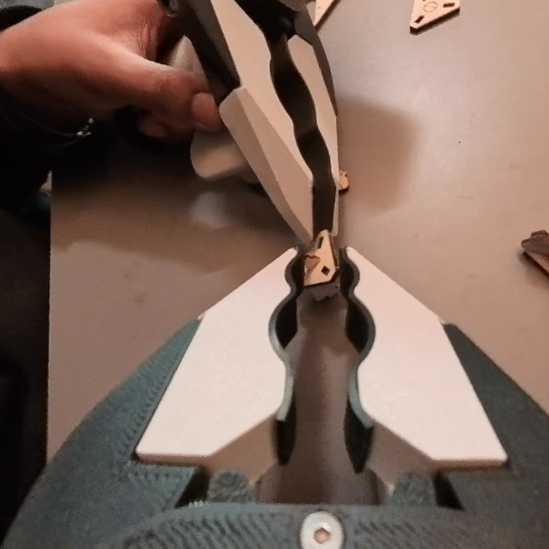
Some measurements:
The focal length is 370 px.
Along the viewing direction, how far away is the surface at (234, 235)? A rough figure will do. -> 21 centimetres
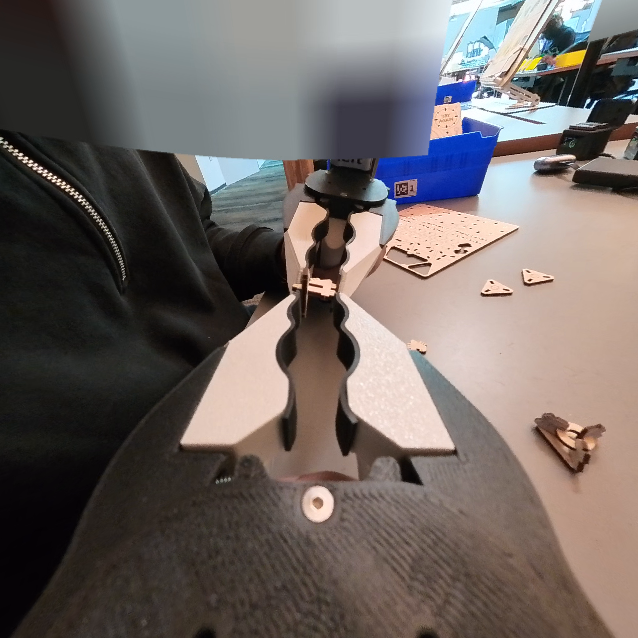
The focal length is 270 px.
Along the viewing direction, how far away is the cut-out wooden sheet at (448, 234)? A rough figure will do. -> 39 centimetres
